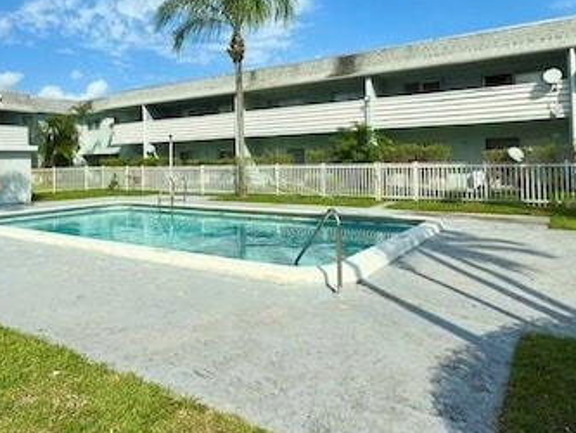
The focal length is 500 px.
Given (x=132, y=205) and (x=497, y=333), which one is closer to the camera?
(x=497, y=333)

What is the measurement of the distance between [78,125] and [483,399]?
127ft

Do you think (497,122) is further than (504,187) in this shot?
Yes

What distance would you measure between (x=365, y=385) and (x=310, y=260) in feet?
20.7

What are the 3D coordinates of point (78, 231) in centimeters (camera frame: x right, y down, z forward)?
(-649, 38, 1537)

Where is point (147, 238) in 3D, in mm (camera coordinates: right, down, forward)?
(-3792, 508, 13509)

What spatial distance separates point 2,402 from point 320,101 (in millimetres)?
26596

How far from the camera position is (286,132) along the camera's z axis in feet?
88.9

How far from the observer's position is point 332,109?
83.8 feet

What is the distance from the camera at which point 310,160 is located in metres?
24.7

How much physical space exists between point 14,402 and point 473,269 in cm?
646

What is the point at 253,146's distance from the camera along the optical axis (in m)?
31.3

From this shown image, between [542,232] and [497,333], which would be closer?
[497,333]

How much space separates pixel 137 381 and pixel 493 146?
2301 cm

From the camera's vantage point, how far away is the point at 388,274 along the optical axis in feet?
25.3

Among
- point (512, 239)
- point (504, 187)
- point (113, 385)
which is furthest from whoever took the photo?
point (504, 187)

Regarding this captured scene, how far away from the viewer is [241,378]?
417 centimetres

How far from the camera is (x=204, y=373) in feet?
13.9

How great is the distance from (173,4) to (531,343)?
63.4 feet

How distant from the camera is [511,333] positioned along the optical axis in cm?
525

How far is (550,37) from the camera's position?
775 inches

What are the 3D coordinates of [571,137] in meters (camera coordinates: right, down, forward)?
(10.57, -3.08, 19.27)

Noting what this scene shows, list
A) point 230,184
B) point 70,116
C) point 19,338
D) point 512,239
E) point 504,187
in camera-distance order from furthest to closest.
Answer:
point 70,116 → point 230,184 → point 504,187 → point 512,239 → point 19,338
